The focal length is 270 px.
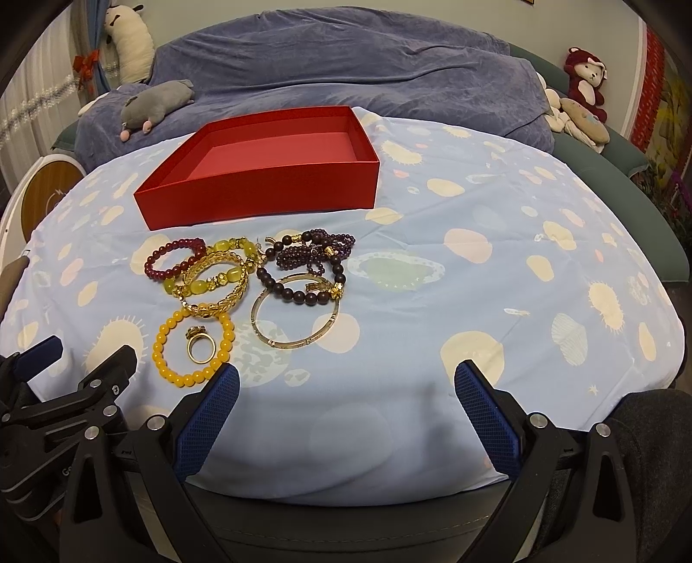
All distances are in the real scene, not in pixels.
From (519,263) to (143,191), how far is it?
0.360 m

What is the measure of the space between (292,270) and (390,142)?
0.881ft

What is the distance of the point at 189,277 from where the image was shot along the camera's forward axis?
7.34 inches

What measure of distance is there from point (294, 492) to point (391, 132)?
0.474 metres

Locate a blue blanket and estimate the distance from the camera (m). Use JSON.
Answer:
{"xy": [346, 61], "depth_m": 0.927}

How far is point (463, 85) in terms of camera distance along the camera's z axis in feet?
2.927

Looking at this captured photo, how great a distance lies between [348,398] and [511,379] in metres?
0.104

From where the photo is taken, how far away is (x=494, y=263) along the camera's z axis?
20.7 cm

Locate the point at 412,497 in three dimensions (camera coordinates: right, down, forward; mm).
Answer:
(34, 107, 106)

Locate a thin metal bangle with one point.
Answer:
(296, 313)

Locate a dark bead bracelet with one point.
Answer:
(298,276)

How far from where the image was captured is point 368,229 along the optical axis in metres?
0.226

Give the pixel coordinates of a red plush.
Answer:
(586,82)

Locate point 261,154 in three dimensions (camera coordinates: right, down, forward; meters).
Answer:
(-0.123, -0.195, 0.334)

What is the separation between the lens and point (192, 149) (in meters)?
0.303

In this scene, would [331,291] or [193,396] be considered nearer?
[193,396]

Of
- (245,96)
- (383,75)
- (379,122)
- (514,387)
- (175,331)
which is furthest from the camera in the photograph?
(383,75)

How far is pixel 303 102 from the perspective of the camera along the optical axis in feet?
2.563

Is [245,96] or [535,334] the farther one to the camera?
[245,96]

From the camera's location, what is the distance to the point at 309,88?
86.0 cm

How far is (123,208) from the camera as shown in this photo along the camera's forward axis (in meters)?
0.264
